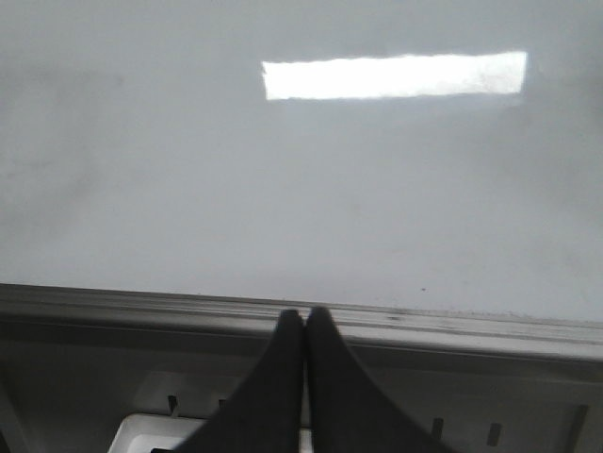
Estimate how far pixel 228,411 lies from pixel 205,259 in the physical scene. Give it in centimetres. Leave out the unit. Answer: 20.2
Estimate how far pixel 246,166 lies from pixel 334,355 in the physical scene. Give it in centimetres. Leave out the unit. Answer: 20.1
Estimate how far pixel 157,381 lies from pixel 452,101 in the physical scene. Give it in centimetres. Leave out the unit. Answer: 27.2
